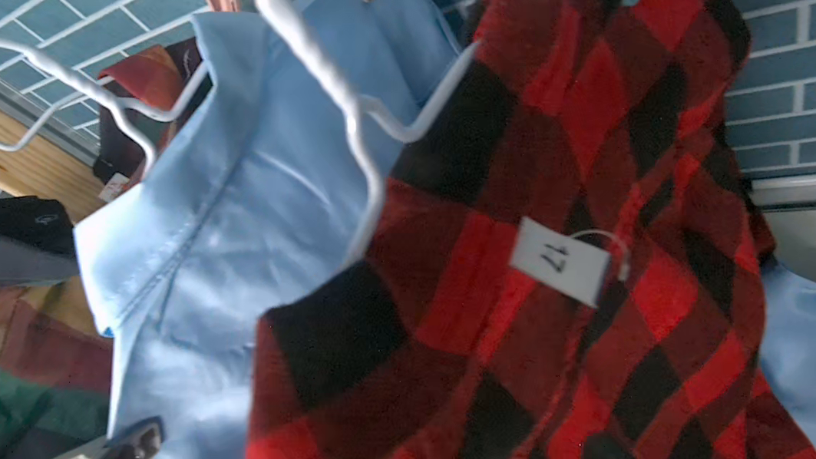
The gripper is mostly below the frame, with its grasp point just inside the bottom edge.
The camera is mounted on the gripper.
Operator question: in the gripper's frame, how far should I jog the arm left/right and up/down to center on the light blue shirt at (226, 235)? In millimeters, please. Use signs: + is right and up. -53, -38
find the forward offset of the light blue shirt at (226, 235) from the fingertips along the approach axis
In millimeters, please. 123
